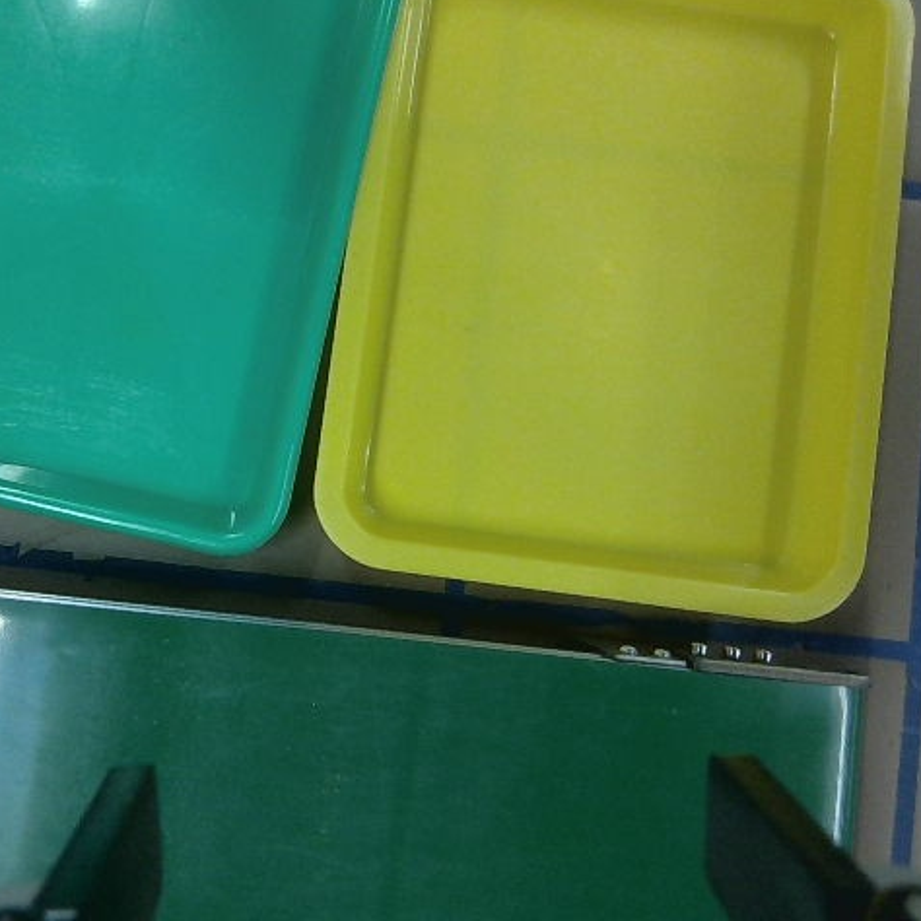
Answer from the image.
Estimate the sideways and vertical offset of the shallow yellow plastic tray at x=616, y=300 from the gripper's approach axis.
0.116m right, then 0.102m up
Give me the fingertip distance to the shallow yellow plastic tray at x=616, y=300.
0.345m
